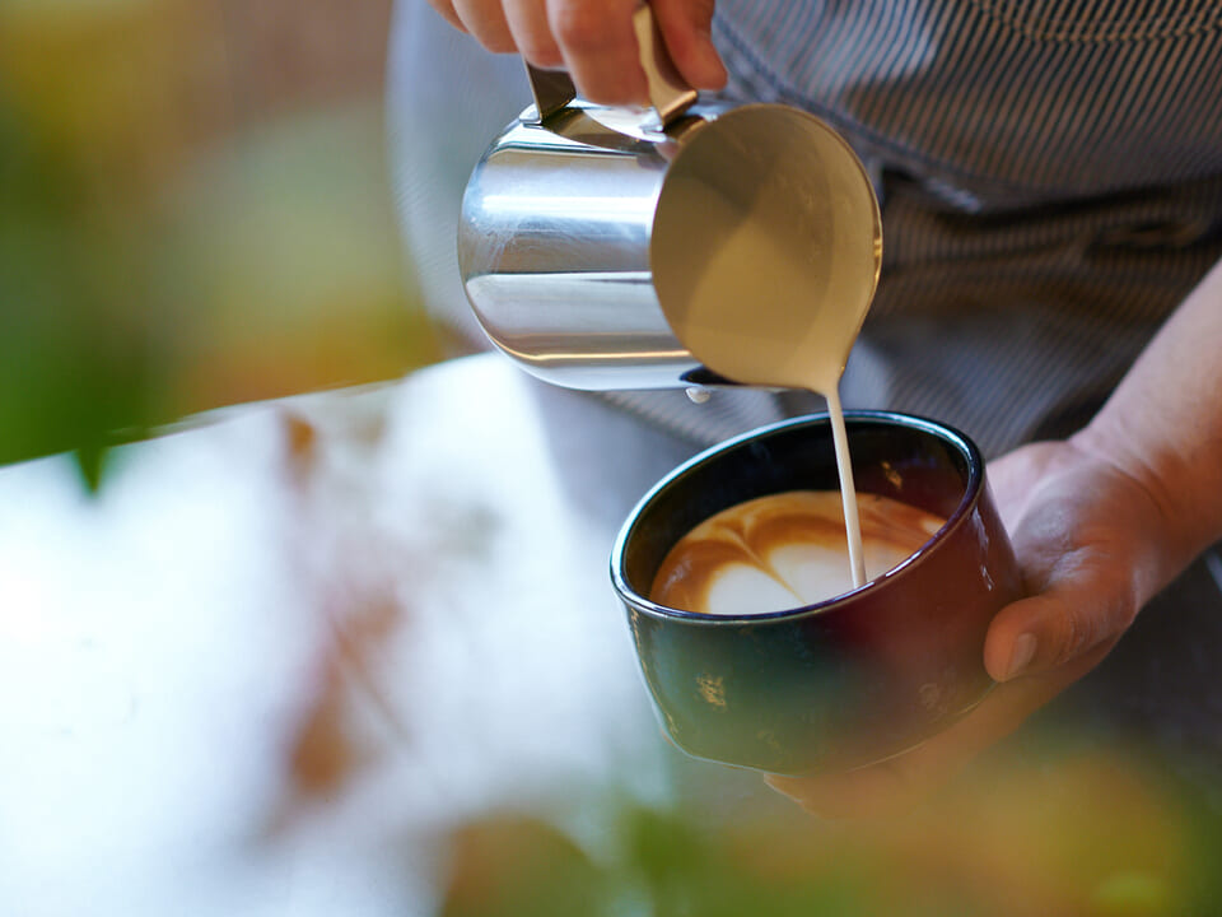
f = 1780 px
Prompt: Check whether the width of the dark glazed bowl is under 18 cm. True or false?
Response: True.

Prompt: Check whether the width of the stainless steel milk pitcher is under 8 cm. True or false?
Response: False.

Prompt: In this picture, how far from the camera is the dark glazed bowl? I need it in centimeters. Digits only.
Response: 48.0

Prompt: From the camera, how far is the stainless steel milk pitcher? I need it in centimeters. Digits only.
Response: 47.6

